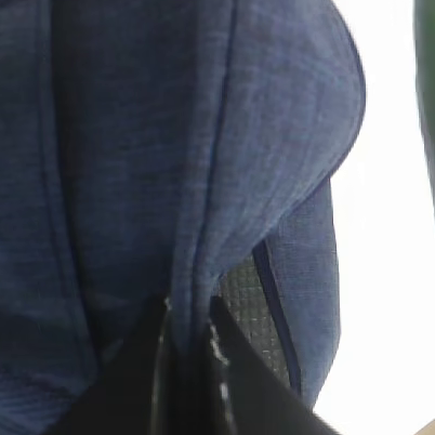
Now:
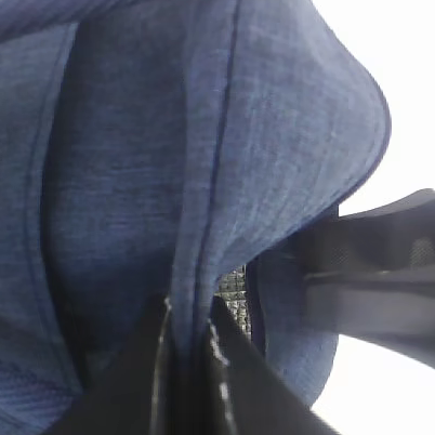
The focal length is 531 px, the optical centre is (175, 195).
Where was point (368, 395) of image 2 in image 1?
[397, 355]
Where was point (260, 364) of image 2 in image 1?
on the gripper
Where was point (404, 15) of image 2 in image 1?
out of view
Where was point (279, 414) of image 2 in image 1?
on the gripper
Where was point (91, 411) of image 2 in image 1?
on the gripper
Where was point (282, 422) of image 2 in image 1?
on the gripper
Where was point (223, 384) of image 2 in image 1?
on the gripper
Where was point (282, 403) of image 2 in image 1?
on the gripper
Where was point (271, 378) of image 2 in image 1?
on the gripper
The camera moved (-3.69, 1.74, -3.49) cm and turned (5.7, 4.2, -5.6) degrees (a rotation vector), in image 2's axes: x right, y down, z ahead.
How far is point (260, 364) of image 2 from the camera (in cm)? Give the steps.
In image 1: it moves with the camera, so can't triangulate
Estimated depth ≈ 8.7 cm
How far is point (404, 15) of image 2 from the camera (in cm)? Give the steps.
In image 1: out of view, so can't triangulate
Estimated depth ≈ 56.9 cm
